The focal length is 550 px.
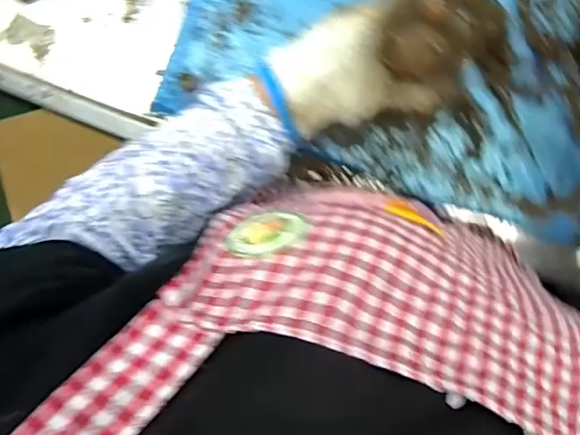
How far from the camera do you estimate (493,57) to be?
1.584 ft

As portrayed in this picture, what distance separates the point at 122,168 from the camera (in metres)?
0.363

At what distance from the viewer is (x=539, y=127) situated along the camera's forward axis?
0.488 meters

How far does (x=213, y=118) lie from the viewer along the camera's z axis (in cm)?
37.5

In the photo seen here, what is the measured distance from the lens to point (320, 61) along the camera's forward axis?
36.7cm
